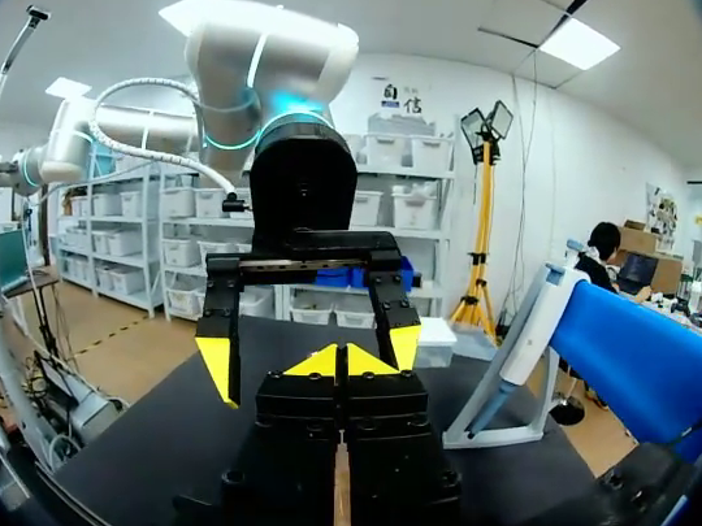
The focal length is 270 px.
Is the surface at (x=440, y=421) farther from the camera than the surface at (x=142, y=194)? Reply YES or NO. -> NO
Could you estimate how much farther the surface at (x=276, y=340) is from the camera than the surface at (x=242, y=24)? Use a full sentence. -> The offset in depth of the surface at (x=276, y=340) relative to the surface at (x=242, y=24) is 17.9 inches.
The surface at (x=510, y=222): more than 69 inches from the lens or not? Reply YES or NO. -> YES
What's the range from the camera to the surface at (x=566, y=291)? Tell me briefly. -> The surface at (x=566, y=291) sits 7.4 inches from the camera.
From the camera, how far is the surface at (x=558, y=103)? Use a full sentence. -> From the viewpoint of this photo, the surface at (x=558, y=103) is 76.1 inches away.
